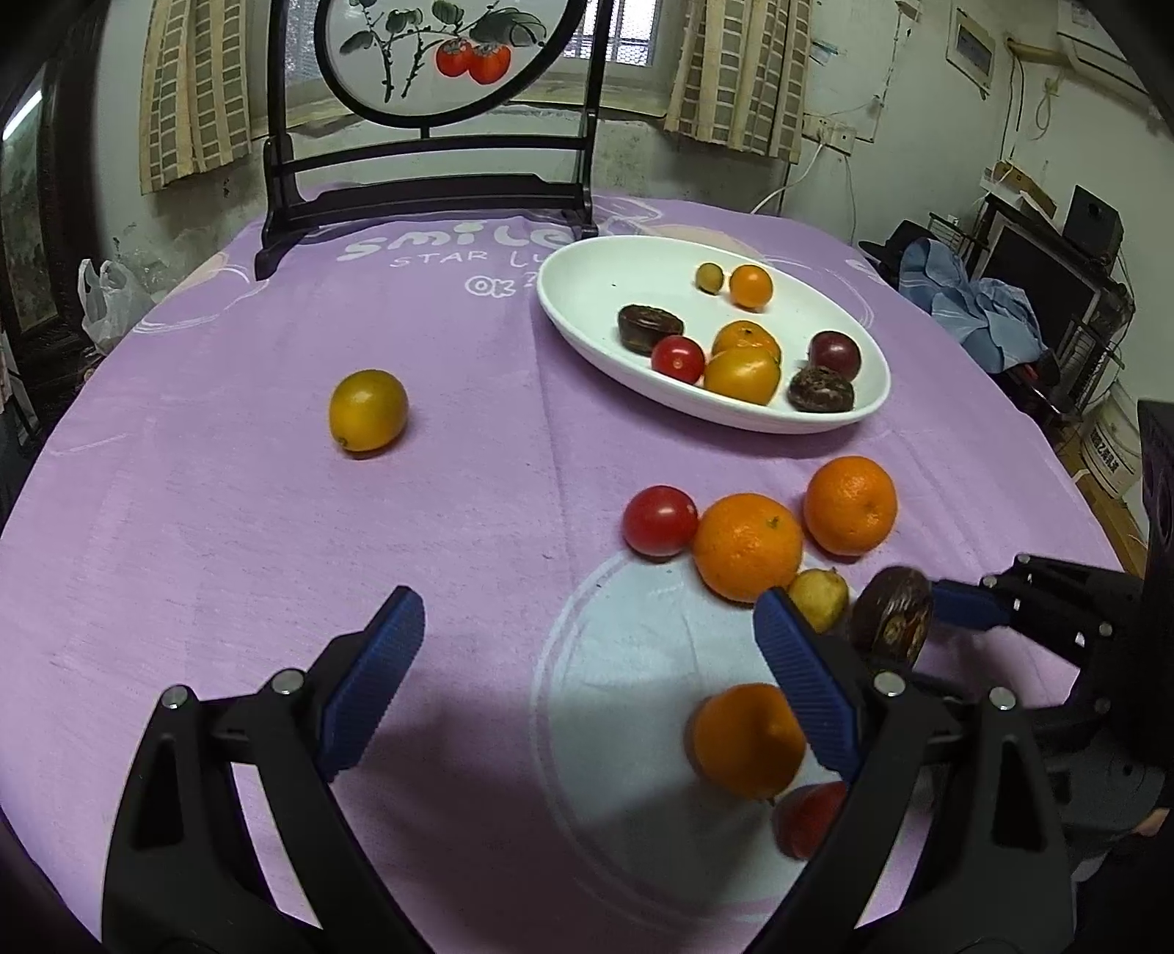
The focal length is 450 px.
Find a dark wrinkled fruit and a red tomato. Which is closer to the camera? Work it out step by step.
Dark wrinkled fruit: pixel (894, 607), depth ~ 12.4 cm
Red tomato: pixel (662, 514), depth ~ 16.4 cm
Compare the depths: 12.4 < 16.4
Closer: dark wrinkled fruit
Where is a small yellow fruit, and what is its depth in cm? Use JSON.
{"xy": [368, 402], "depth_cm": 18.4}
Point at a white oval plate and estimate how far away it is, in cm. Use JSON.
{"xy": [588, 279], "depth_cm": 32.6}
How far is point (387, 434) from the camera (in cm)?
19.3
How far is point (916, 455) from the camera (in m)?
0.246
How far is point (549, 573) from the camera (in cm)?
16.9
